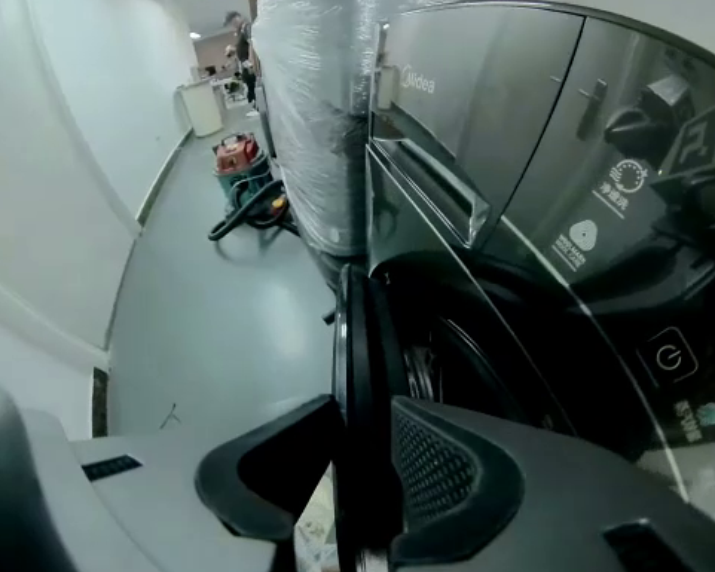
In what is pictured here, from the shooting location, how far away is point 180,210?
1.467 meters

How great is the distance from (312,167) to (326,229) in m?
0.198

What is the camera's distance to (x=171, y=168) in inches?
77.27

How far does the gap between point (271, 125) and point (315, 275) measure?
2.225ft

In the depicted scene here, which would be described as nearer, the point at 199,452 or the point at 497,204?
the point at 497,204

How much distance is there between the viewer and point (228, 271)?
1082 mm

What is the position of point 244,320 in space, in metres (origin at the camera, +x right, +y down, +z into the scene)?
(-0.493, 0.149, 0.922)

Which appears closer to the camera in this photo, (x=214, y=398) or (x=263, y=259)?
(x=214, y=398)

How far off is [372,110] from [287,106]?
1.532ft

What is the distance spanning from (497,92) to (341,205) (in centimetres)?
57.6

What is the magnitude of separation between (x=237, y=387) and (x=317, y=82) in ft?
3.237

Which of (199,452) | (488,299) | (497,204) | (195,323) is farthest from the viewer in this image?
(195,323)

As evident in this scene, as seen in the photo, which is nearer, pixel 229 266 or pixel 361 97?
pixel 361 97

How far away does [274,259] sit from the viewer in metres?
1.105

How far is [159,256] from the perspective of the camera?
1184 mm

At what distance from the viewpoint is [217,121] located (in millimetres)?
2518

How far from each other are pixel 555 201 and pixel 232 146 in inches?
53.77

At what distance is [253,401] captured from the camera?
0.737 metres

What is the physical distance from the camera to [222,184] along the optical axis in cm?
108.2

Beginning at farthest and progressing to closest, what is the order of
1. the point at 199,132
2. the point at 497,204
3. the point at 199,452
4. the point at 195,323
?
the point at 199,132 > the point at 195,323 > the point at 199,452 > the point at 497,204

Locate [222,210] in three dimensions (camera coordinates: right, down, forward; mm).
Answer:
(-946, -526, 1400)

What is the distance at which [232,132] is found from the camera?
241.3 cm

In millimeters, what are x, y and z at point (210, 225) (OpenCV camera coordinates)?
(-974, -401, 1319)
